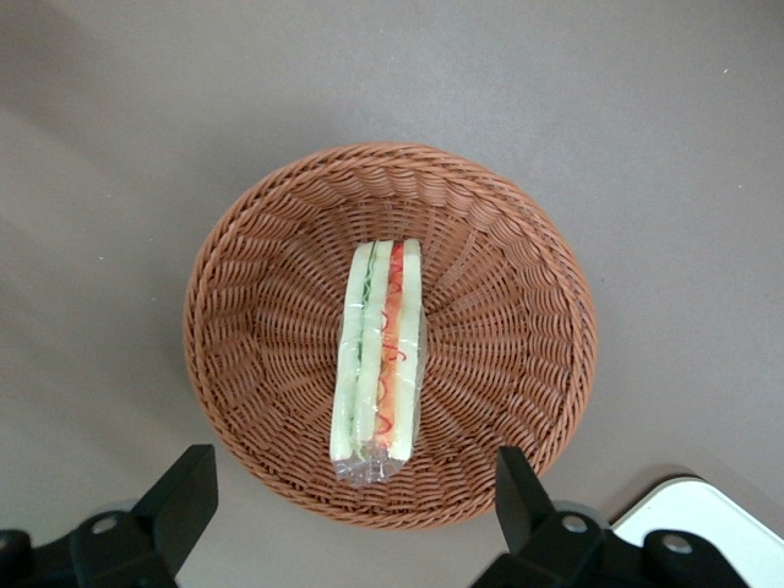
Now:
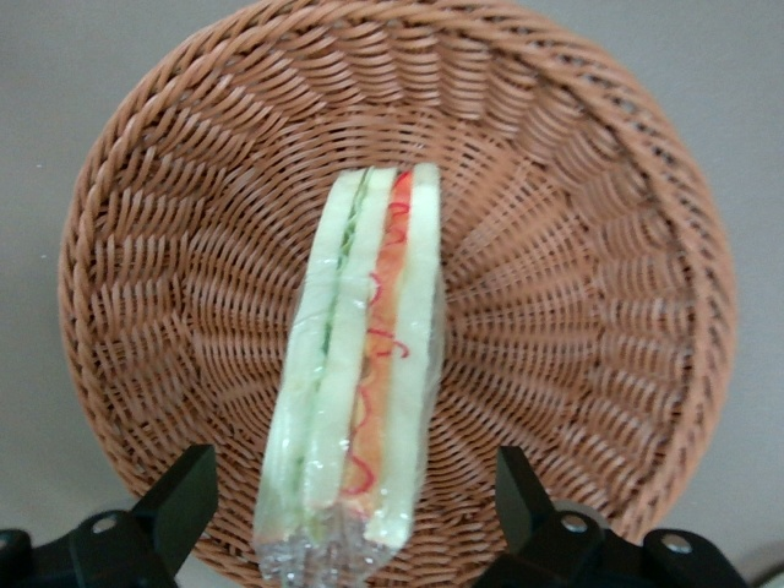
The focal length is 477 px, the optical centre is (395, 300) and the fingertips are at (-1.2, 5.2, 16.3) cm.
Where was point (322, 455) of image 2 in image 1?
[363, 415]
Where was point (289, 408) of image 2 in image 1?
[343, 391]
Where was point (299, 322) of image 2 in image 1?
[343, 343]
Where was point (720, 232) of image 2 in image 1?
[583, 280]
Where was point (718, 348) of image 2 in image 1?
[588, 346]
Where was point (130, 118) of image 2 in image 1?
[231, 222]
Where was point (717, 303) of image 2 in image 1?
[585, 319]
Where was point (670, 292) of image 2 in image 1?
[561, 311]
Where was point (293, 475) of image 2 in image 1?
[349, 426]
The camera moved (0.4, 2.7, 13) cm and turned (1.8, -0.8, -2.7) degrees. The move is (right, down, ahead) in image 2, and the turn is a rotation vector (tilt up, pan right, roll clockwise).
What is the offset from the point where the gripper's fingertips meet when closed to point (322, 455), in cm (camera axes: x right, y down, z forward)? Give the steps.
In image 1: (363, 415)
Lens distortion: small
Corrected for the turn = (363, 415) rotated by (-1.8, 0.8, 2.7) degrees = (364, 429)
Parallax in x = 364 - 322 = 42 px
Pixels from centre = 364 - 395 = -31 px
Depth = (focal length * move right - pixels from centre * move ahead) / parallax = (477 * 0.4 - (-31) * 13) / 42 = (190.8 - (-403)) / 42 = 593.8 / 42 = 14.1 cm
Right of the camera = (x - centre x) * depth / focal length = (322 - 395) * 14.1 / 477 = -2.2 cm
Down from the camera = (y - centre y) * depth / focal length = (455 - 300) * 14.1 / 477 = 4.6 cm
Offset = (right, down, depth) - fingertips = (-2.2, 4.6, 14.1) - (-1.2, 5.2, 16.3) = (-1.0, -0.6, -2.2) cm
Between the fingers? yes
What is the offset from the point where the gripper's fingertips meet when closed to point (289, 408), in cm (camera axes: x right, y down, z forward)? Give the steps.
In image 1: (343, 391)
Lens distortion: small
Corrected for the turn = (343, 391) rotated by (-1.8, 0.8, 2.7) degrees = (345, 404)
Parallax in x = 345 - 289 = 56 px
Pixels from centre = 345 - 395 = -50 px
Depth = (focal length * move right - pixels from centre * move ahead) / parallax = (477 * 0.4 - (-50) * 13) / 56 = (190.8 - (-650)) / 56 = 840.8 / 56 = 15.0 cm
Right of the camera = (x - centre x) * depth / focal length = (289 - 395) * 15.0 / 477 = -3.3 cm
Down from the camera = (y - centre y) * depth / focal length = (408 - 300) * 15.0 / 477 = 3.4 cm
Offset = (right, down, depth) - fingertips = (-3.3, 3.4, 15.0) - (-1.2, 5.2, 16.3) = (-2.1, -1.8, -1.3) cm
Between the fingers? no
